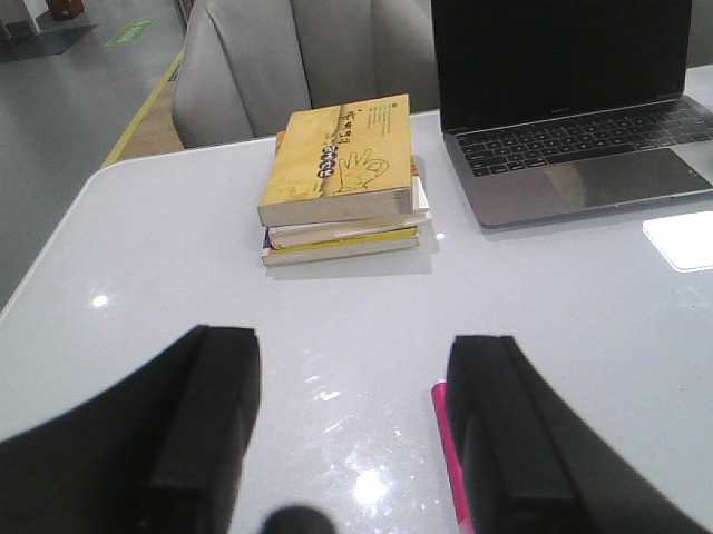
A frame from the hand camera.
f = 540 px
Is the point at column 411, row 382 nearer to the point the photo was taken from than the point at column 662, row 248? yes
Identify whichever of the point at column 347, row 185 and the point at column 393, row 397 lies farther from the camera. the point at column 347, row 185
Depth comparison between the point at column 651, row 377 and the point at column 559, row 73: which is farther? the point at column 559, row 73
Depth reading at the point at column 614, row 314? 16.7 inches
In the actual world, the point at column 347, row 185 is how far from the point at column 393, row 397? 8.1 inches
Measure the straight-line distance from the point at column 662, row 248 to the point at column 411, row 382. 10.0 inches
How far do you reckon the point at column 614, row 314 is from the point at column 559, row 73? 14.0 inches
